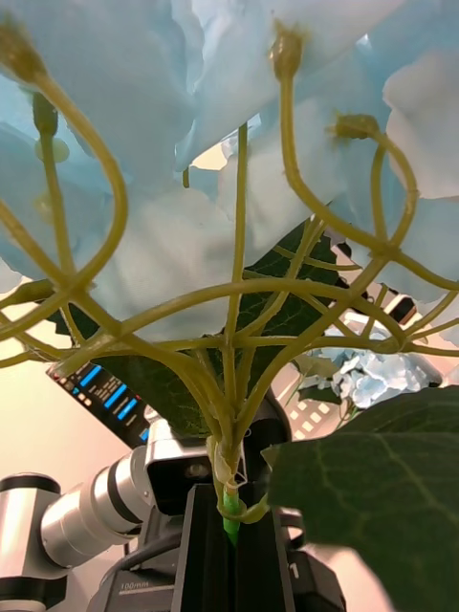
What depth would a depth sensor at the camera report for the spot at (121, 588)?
The depth at the spot at (121, 588) is 172 mm.
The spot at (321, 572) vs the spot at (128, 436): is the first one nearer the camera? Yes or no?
Yes.
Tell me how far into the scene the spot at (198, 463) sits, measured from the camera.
The picture puts the spot at (198, 463) at a depth of 153 mm.
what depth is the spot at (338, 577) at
From the viewpoint of this photo, the spot at (338, 577) is 473 mm away.
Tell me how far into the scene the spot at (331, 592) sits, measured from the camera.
The spot at (331, 592) has a depth from the camera of 162 mm.
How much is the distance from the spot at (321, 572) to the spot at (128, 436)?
The spot at (321, 572) and the spot at (128, 436) are 1797 mm apart.
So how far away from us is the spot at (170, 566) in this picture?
Looking through the camera, the spot at (170, 566) is about 177 mm away.
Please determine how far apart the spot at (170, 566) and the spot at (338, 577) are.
The vector from the spot at (170, 566) to the spot at (338, 577) has a length of 407 mm.
